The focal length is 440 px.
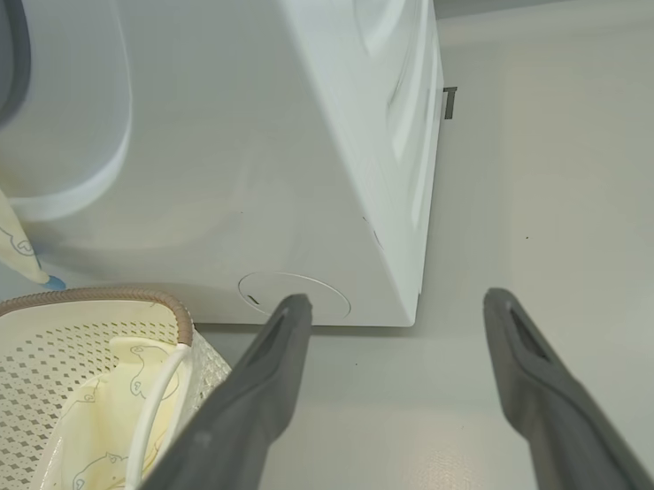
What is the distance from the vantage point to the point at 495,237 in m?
0.472

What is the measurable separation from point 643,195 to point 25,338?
0.691 m

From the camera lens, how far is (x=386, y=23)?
333 mm

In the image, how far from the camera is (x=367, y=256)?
32.5 centimetres

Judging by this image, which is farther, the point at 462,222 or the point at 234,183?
the point at 462,222

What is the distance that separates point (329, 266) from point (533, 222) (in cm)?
26.2

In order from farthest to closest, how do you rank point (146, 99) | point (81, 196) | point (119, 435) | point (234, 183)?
1. point (119, 435)
2. point (81, 196)
3. point (234, 183)
4. point (146, 99)

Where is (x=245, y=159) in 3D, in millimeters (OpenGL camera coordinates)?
(-47, 52, -271)

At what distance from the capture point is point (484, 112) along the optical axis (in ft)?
1.964

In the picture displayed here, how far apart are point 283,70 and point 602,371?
355 millimetres

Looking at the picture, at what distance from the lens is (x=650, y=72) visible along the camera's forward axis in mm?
530

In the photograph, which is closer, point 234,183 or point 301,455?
point 234,183

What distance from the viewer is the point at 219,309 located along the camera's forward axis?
470 mm

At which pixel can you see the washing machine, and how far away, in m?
(258, 109), 0.236 m

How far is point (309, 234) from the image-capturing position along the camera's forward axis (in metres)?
0.319

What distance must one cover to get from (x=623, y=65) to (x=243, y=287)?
594mm

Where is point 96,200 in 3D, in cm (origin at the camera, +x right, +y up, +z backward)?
(-16.6, 3.3, -34.4)

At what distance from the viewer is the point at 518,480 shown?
1.071ft
